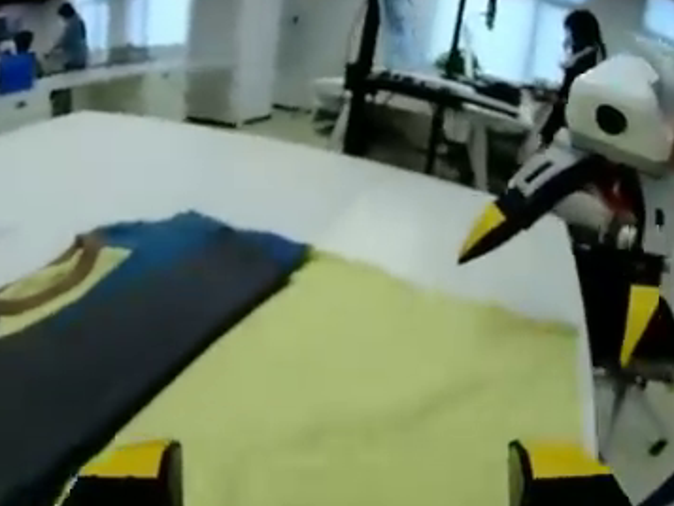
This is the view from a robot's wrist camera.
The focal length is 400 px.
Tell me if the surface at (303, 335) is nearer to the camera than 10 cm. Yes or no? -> No.
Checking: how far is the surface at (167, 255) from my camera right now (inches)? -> Approx. 12.2 in.
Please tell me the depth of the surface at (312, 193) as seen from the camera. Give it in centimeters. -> Approx. 48.2 cm.
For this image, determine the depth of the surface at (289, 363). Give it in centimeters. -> Approx. 23.3 cm.
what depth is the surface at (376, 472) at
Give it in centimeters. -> Approx. 17.3 cm.
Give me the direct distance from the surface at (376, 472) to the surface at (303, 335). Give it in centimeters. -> Approx. 10.7 cm.
